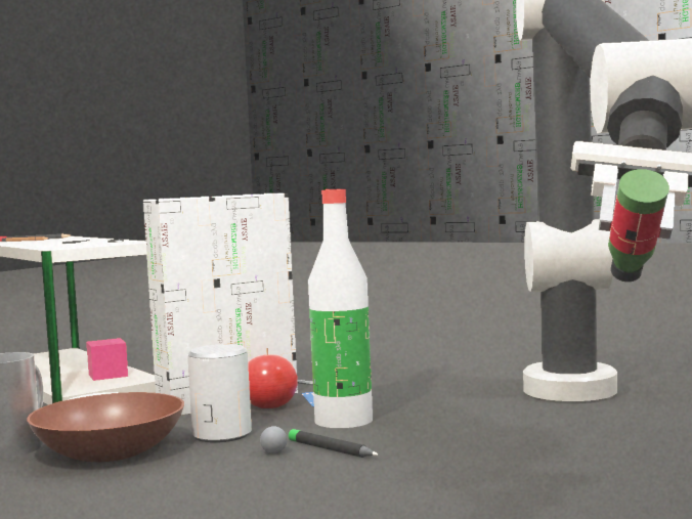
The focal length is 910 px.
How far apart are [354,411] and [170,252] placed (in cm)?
33.0

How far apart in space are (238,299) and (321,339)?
0.193 meters

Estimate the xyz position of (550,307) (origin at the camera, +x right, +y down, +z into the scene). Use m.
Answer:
(0.281, 0.066, 1.256)

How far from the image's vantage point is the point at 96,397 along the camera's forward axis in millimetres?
1169

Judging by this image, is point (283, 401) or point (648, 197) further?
point (283, 401)

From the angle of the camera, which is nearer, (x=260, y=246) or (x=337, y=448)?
(x=337, y=448)

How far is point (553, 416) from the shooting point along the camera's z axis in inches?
46.05

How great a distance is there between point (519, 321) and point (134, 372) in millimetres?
844

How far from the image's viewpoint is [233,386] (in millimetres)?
1110

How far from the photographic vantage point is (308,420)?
47.27 inches

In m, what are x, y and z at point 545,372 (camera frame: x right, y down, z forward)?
(0.278, 0.157, 1.271)

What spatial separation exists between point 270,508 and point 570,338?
54.5cm

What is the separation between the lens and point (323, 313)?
1.148 meters

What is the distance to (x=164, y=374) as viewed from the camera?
4.121 ft

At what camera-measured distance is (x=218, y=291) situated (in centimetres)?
127.7

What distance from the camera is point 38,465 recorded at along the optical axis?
1050mm
